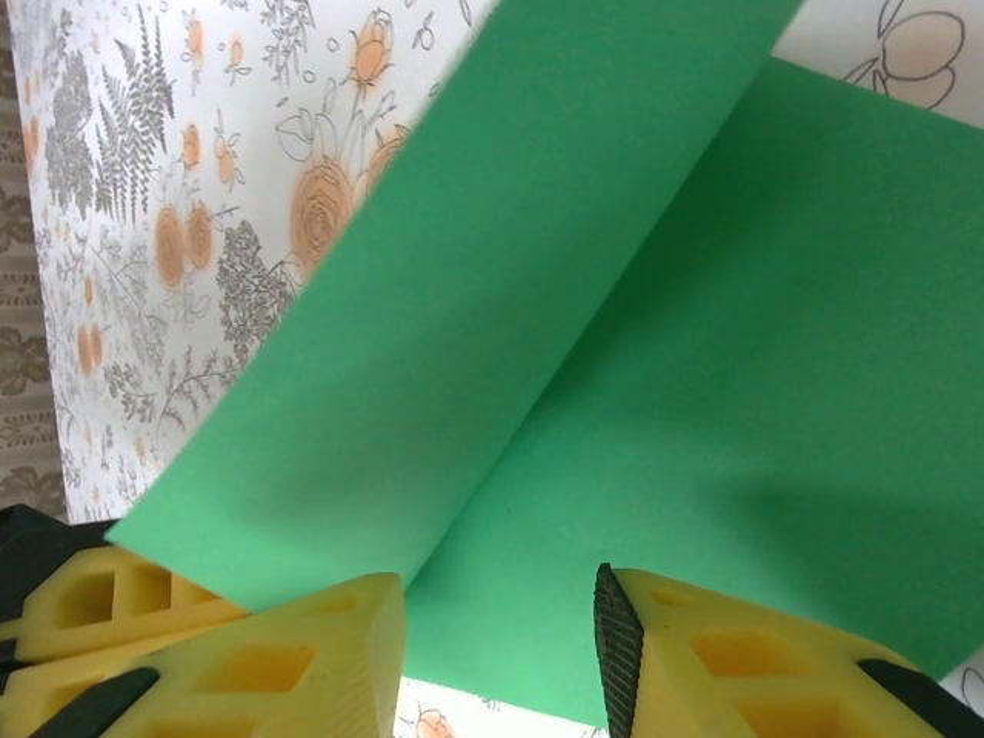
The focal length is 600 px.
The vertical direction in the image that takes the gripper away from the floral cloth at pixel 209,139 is down.
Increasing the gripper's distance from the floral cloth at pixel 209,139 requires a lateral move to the right.
